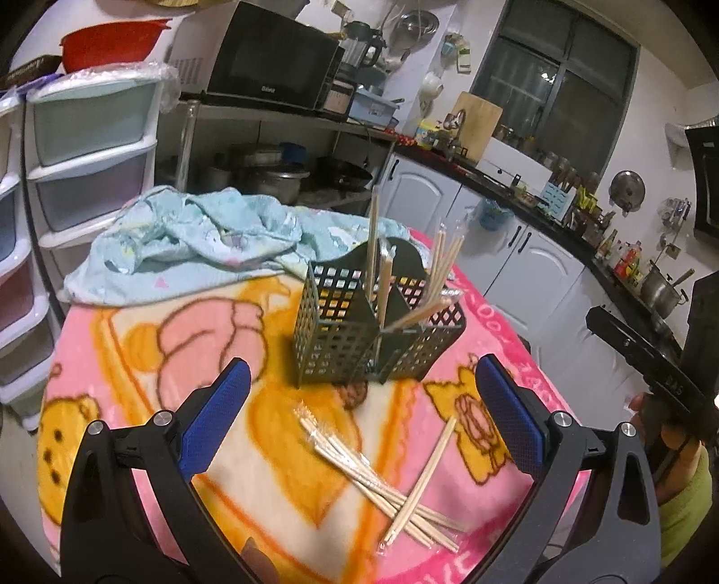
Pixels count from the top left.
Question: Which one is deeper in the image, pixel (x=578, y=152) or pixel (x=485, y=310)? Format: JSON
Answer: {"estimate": "pixel (x=578, y=152)"}

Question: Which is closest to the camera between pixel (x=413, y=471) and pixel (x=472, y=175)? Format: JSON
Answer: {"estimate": "pixel (x=413, y=471)"}

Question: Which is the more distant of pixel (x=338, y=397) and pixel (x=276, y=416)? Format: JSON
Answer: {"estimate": "pixel (x=338, y=397)"}

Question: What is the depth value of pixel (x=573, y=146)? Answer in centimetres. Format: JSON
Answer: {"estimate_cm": 134.3}

